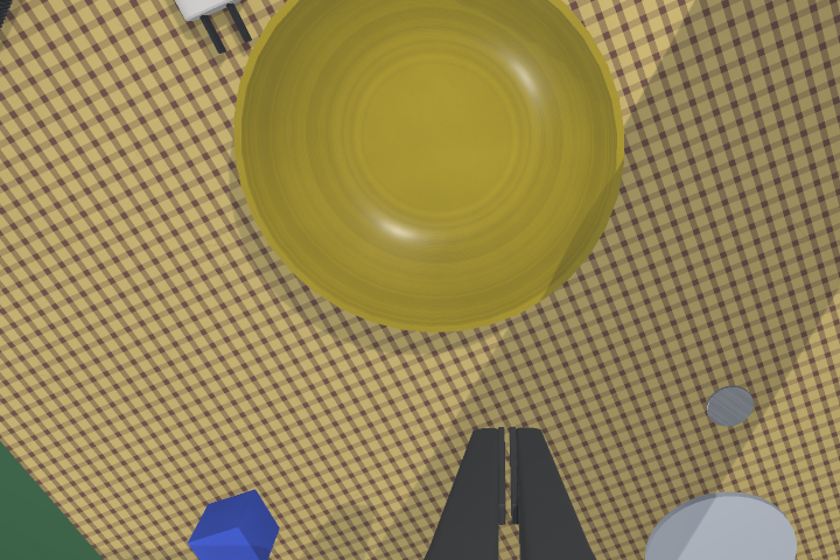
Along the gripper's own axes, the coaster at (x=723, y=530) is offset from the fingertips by 5.2 inches right, 8.1 inches down and 7.8 inches forward.
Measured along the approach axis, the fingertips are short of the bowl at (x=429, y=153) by 7.7 inches.
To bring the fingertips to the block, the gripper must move 5.7 inches left, 7.1 inches down and 6.6 inches forward.
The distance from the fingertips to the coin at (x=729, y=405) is 10.5 inches.
